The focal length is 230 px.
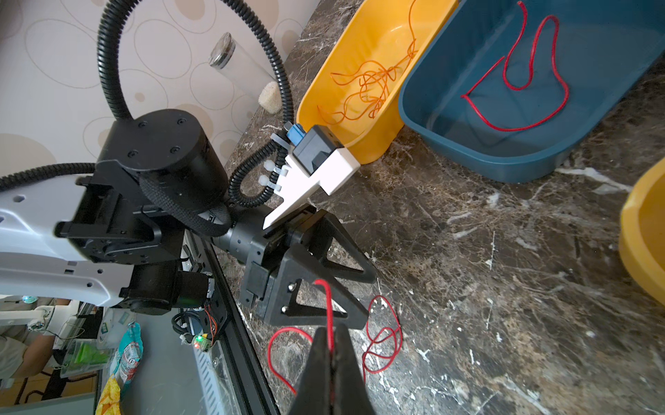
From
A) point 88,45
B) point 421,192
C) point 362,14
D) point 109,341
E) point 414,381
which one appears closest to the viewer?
point 414,381

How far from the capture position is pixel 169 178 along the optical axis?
0.520 ft

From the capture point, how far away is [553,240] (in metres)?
0.19

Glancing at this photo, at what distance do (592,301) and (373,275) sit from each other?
0.17m

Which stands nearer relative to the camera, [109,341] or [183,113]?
[183,113]

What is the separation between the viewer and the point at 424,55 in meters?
0.25

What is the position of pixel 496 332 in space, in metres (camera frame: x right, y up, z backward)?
(0.139, -0.102, -0.198)

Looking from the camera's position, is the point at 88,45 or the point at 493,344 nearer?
the point at 493,344

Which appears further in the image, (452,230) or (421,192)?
(421,192)

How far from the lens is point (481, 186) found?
0.24 metres

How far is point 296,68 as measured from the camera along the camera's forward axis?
22.06 inches

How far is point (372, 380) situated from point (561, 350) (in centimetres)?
16.4

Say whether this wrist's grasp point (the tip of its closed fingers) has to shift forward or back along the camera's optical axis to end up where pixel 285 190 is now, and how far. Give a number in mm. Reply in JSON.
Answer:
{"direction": "forward", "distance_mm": 100}

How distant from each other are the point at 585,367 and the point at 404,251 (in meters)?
0.15

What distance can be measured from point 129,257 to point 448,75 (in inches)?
15.17

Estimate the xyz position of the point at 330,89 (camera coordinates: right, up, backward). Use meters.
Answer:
(-0.004, 0.181, -0.387)

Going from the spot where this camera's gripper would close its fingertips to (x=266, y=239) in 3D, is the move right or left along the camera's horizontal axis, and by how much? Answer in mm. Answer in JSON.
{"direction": "left", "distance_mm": 50}

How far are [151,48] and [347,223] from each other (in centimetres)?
56.5

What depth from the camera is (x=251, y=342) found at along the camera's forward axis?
1.199ft

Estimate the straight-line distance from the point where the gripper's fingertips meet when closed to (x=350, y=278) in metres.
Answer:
0.15

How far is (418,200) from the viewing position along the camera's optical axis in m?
0.28

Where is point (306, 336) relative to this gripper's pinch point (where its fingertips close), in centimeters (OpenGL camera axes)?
(-3.4, -11.0, -21.0)

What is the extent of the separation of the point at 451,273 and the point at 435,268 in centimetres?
1.6

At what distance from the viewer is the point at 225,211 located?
20.8cm

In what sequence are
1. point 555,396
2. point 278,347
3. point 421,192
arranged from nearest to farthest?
point 555,396 → point 421,192 → point 278,347

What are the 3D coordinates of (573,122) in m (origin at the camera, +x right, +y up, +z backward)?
(0.215, 0.069, -0.207)

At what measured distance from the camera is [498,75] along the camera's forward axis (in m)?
0.26
